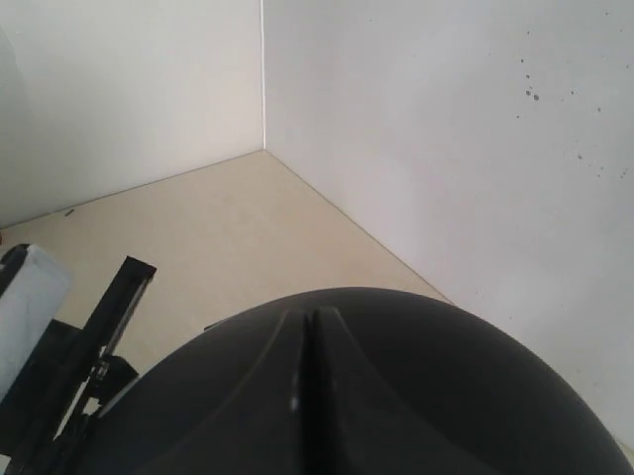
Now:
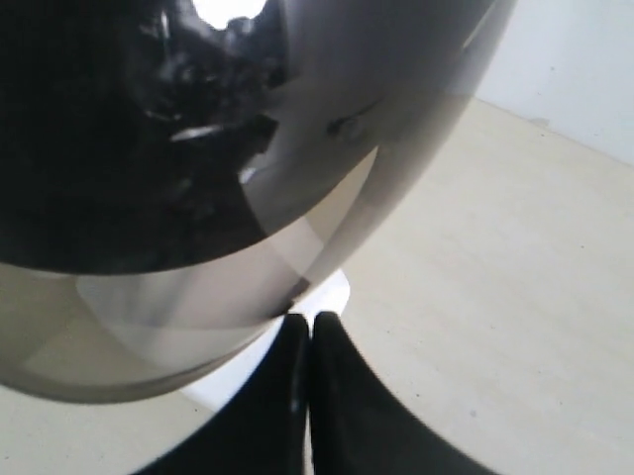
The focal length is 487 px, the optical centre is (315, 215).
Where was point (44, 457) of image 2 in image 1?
out of view
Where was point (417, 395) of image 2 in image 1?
out of view
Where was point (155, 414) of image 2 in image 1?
out of view
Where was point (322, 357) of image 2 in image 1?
on the gripper
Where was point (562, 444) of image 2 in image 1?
out of view
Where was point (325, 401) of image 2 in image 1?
on the gripper
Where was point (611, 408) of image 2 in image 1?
out of view
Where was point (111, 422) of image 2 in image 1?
out of view
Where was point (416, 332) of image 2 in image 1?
out of view
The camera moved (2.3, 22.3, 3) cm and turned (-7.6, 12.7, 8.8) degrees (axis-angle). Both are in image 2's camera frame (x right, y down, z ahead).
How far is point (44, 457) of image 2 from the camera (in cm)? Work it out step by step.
In image 1: out of view, so can't triangulate
Depth ≈ 29.1 cm
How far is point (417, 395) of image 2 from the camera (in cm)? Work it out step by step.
In image 1: out of view, so can't triangulate
Depth ≈ 33.5 cm
